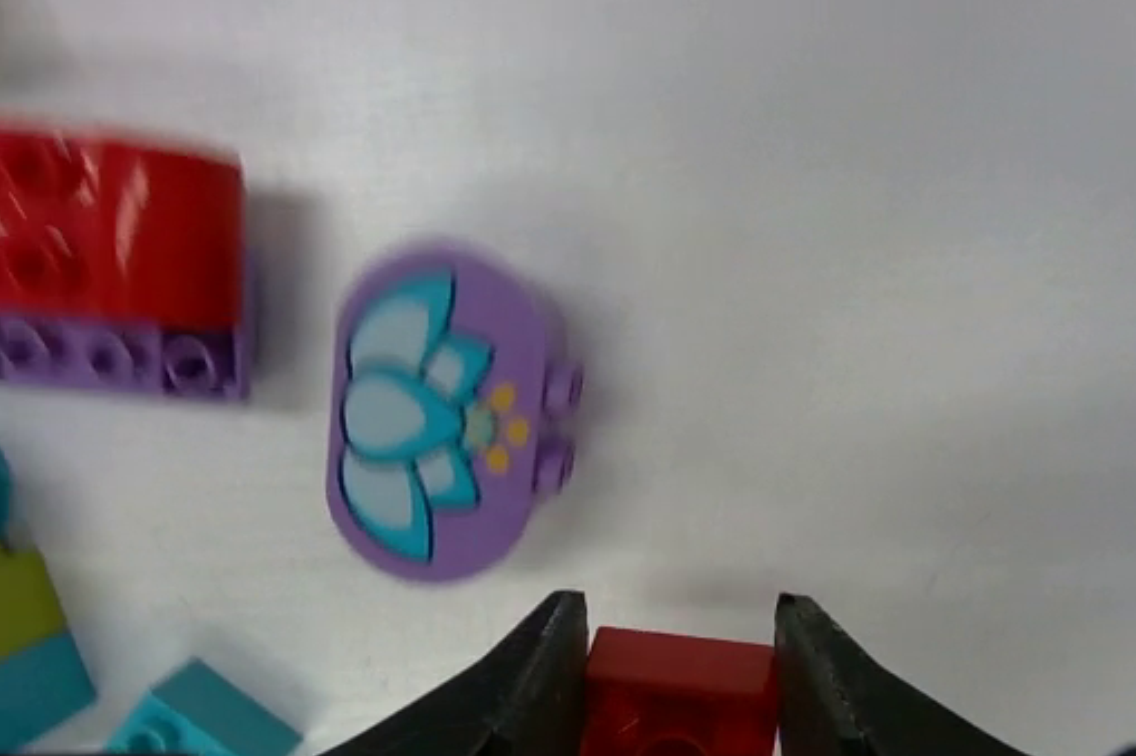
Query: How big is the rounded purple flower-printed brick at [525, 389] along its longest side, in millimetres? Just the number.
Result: 61
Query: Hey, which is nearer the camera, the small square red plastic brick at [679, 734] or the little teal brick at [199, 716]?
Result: small square red plastic brick
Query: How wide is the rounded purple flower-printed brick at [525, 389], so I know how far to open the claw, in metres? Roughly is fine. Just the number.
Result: 0.04
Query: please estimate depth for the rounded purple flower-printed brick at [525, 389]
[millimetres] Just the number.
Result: 159
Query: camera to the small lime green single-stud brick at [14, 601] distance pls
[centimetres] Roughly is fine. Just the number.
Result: 18
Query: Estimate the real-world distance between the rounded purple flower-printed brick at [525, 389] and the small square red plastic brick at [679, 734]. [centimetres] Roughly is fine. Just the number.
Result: 7
